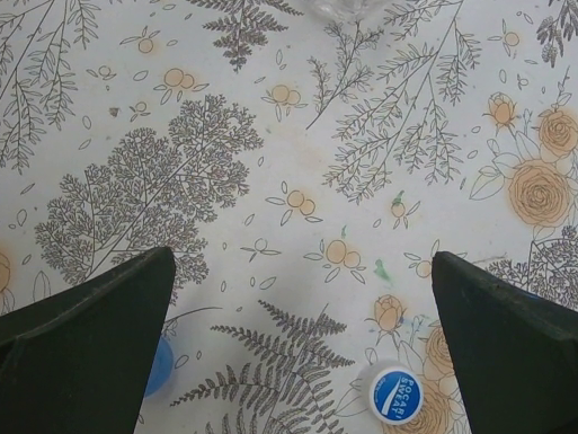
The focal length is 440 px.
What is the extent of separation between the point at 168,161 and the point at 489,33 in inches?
8.20

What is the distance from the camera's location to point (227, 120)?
24.6 cm

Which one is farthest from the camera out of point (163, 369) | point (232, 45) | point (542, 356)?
point (232, 45)

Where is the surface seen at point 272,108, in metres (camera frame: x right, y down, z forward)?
(-0.009, -0.061, 0.249)

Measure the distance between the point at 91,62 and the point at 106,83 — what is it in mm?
15

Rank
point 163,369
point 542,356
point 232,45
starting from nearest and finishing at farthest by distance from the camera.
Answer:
point 542,356, point 163,369, point 232,45

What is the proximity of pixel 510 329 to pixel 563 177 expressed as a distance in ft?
0.680

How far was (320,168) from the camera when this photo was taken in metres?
0.248

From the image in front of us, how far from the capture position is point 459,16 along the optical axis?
0.866ft

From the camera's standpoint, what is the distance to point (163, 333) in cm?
23.3

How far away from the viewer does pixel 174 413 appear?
0.229 m

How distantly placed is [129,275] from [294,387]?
0.485ft

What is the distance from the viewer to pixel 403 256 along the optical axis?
0.247m

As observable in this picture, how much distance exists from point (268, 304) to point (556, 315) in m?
0.165

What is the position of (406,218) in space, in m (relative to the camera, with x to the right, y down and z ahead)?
(0.067, 0.001, 0.249)

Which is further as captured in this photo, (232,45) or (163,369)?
(232,45)

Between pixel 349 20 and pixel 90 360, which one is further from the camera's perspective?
pixel 349 20

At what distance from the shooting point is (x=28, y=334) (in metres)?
0.077

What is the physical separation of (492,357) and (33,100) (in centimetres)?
24.9

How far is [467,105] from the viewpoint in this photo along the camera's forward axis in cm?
25.9

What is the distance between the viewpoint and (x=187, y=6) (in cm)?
25.1

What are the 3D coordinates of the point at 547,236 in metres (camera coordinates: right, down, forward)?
(0.153, 0.011, 0.255)

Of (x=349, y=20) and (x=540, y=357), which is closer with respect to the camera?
(x=540, y=357)
